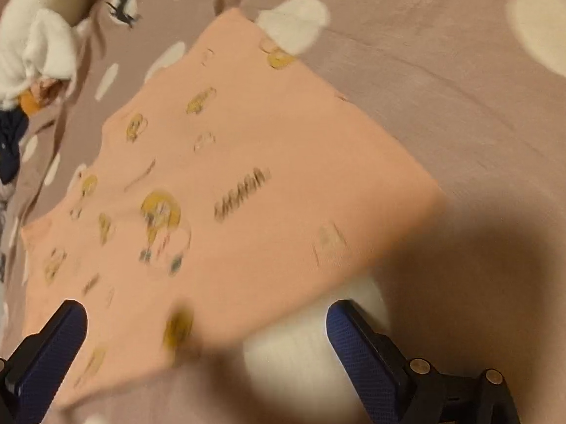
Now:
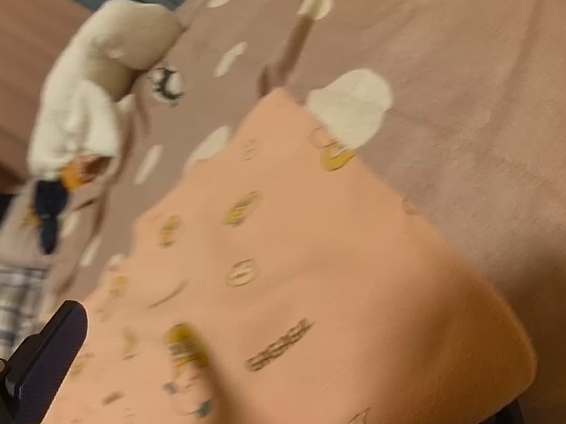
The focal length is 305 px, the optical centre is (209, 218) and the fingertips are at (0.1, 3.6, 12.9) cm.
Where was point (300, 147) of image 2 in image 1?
[251, 51]
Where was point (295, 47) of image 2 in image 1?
out of view
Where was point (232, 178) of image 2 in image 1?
[192, 82]
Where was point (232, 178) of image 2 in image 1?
[192, 81]
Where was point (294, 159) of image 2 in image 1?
[246, 60]
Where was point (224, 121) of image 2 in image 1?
[181, 37]
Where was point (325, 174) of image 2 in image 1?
[272, 70]
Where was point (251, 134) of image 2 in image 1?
[208, 44]
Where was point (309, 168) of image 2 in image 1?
[258, 66]
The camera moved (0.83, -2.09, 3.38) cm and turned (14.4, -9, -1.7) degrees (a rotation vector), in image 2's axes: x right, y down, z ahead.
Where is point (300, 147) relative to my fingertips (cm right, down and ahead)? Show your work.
Same point in image 1: (251, 51)
Lens distortion: too large to triangulate
Depth ≈ 16.2 cm
Right of the camera ≈ 5.1 cm
Down from the camera ≈ -4.0 cm
From the fingertips = (right, down, depth) − fingertips = (5.1, -4.0, 16.2) − (0.1, 3.6, 12.9) = (5.0, -7.6, 3.3) cm
Between the fingers? no
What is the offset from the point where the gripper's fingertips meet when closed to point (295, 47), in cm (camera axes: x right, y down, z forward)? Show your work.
Same point in image 1: out of view, so can't triangulate
Depth ≈ 21.9 cm
Right of the camera ≈ 7.2 cm
Down from the camera ≈ -14.4 cm
From the fingertips = (right, down, depth) − fingertips = (7.2, -14.4, 21.9) − (0.1, 3.6, 12.9) = (7.1, -18.0, 9.0) cm
Between the fingers? no
